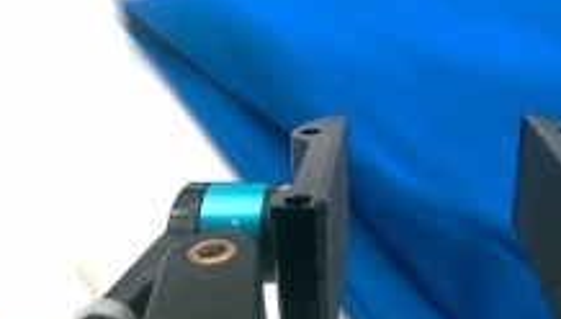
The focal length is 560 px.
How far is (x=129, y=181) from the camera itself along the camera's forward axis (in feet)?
0.509

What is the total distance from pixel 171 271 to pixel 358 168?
89 mm

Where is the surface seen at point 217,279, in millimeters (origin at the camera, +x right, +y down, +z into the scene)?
(-7, 14, 69)

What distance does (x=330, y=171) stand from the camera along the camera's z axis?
3.45 inches

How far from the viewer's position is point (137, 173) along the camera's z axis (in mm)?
156

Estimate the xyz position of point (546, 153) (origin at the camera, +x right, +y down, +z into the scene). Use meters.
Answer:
(0.046, -0.001, 0.091)

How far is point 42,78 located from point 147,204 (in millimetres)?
50

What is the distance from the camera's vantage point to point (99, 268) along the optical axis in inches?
5.63

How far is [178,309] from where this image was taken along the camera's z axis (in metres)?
0.064

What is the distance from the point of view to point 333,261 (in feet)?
0.281

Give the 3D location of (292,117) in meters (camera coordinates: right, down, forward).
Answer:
(0.004, -0.012, 0.159)

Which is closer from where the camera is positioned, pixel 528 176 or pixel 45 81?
pixel 528 176

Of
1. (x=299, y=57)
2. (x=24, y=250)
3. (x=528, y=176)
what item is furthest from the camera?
(x=299, y=57)

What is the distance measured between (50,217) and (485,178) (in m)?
0.115

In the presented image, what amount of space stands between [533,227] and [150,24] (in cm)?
13.0

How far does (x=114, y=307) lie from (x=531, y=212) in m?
0.073

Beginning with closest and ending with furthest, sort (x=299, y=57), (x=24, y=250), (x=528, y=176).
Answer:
(x=528, y=176) < (x=24, y=250) < (x=299, y=57)

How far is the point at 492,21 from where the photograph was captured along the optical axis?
190 millimetres

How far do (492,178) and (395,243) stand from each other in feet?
0.123

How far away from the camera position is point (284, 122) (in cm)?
15.8

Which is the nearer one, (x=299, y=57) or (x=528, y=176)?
(x=528, y=176)

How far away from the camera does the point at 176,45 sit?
177 millimetres

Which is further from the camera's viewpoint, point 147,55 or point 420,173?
point 147,55
